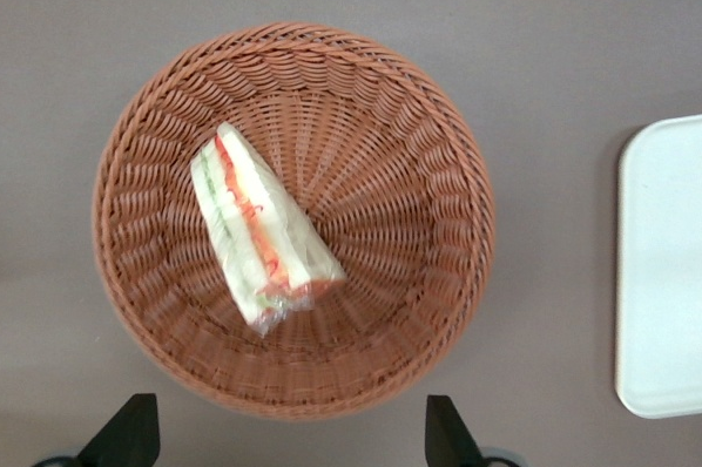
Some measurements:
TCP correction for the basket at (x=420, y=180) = 86 mm right, then 78 mm up
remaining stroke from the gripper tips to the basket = 215 mm
